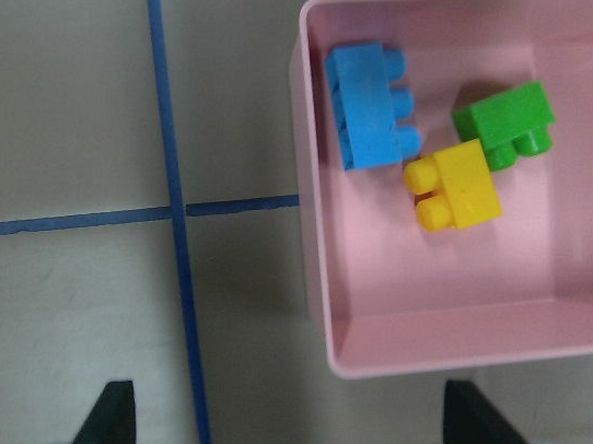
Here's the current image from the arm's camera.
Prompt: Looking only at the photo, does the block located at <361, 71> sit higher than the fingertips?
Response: yes

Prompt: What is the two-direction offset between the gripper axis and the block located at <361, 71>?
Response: right by 6.7 centimeters and up by 13.2 centimeters

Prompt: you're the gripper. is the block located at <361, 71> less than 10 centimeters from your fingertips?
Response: no

